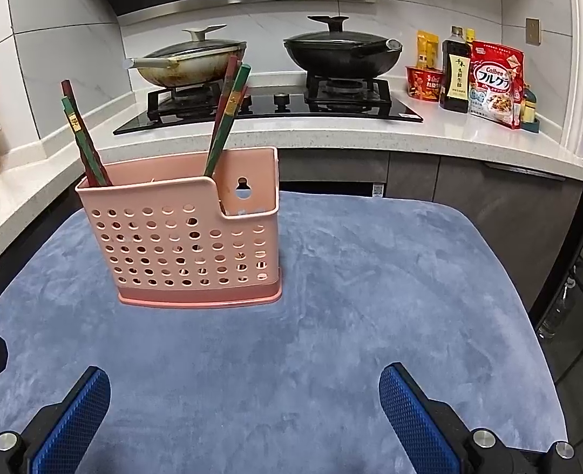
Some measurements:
What is the distance between the camera and the spot at pixel (168, 10)?
=> 0.913 m.
How far is the spot at pixel (167, 254) from me, looking through this camera?
=> 0.298 m.
which one closer to camera, the spot at pixel (112, 344) or the spot at pixel (185, 406)?
=> The spot at pixel (185, 406).
From the camera's point of view, is the spot at pixel (456, 354) more than 0.6 m away? Reply YES or NO.
=> NO.
Tell me the distance from the viewpoint to the spot at pixel (15, 89).
=> 0.553 m.
What's the range from the camera to the spot at pixel (453, 328)?
=> 0.311 m.
Determine the distance from the spot at pixel (185, 406) to the spot at pixel (168, 10).
=> 1.197 m.
